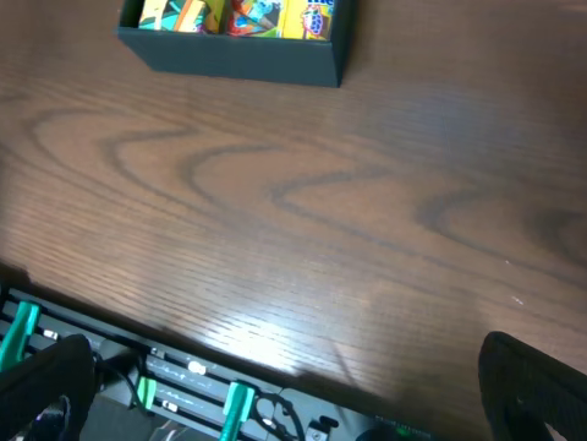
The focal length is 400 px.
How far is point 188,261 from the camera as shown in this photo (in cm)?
38.7

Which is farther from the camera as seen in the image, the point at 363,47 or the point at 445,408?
the point at 363,47

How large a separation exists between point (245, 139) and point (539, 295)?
0.30 metres

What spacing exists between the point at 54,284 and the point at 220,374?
0.21m

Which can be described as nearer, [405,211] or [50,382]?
[50,382]

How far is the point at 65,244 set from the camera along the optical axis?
0.41m

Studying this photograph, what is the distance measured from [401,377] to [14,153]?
1.560ft

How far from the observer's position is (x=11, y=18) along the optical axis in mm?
471

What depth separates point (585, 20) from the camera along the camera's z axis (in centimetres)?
35.5

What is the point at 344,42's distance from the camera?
0.37m

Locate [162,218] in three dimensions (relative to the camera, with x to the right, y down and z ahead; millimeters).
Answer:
(-134, -2, 399)

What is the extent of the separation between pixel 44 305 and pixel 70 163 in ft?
0.50

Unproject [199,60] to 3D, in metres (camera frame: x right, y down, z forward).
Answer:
(-0.091, -0.154, 0.379)

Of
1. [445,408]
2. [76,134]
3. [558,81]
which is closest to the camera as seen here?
[445,408]

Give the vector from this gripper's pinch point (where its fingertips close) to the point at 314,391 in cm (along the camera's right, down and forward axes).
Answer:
(2.2, 11.6, 25.5)

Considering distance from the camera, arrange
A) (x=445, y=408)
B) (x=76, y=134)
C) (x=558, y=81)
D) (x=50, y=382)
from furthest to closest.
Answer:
1. (x=76, y=134)
2. (x=558, y=81)
3. (x=445, y=408)
4. (x=50, y=382)

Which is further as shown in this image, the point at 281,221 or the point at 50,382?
the point at 281,221

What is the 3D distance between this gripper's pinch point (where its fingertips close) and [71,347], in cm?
4.7

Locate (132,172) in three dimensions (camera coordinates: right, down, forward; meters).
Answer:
(-0.170, -0.051, 0.412)

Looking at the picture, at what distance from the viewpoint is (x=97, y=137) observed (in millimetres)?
425

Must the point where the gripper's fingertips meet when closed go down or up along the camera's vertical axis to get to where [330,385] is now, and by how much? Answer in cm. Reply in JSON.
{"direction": "down", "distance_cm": 11.0}

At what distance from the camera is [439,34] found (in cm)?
37.6

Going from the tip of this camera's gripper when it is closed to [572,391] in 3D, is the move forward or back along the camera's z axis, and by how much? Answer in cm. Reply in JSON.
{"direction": "back", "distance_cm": 2.7}

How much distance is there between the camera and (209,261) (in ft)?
1.26

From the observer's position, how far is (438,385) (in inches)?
13.16

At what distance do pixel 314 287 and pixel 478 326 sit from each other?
0.462 feet

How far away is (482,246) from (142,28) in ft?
1.16
